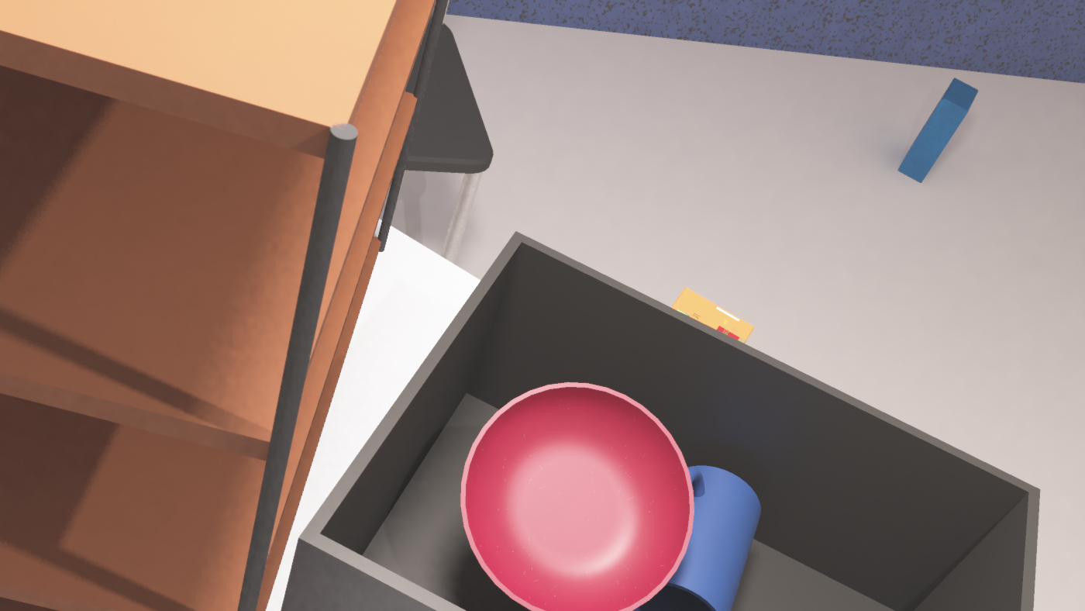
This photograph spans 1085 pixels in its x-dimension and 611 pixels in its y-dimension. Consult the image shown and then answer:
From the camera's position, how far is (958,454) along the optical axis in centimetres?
78.2

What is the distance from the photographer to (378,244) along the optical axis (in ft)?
3.276

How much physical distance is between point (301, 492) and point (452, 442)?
0.130 m

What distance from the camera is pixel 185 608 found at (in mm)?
554

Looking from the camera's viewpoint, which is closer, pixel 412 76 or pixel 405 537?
pixel 405 537

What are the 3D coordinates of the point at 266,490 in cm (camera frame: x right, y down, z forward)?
(-11.1, 7.4, 46.1)

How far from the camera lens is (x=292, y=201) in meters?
0.545

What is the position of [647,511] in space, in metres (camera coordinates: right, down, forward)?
(0.071, 0.138, 0.773)

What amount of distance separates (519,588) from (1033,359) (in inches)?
90.58

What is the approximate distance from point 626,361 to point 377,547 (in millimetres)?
221

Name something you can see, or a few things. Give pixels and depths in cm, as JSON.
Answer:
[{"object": "mug", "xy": [712, 544], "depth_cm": 79.0}]

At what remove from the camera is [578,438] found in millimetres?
784

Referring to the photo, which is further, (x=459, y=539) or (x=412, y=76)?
(x=412, y=76)

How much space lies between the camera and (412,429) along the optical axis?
737 millimetres

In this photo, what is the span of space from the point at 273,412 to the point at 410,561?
1.207 feet

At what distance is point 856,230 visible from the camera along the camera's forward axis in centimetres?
287.6

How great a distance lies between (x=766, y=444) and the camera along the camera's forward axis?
2.743ft

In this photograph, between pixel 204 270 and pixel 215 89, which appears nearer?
pixel 215 89
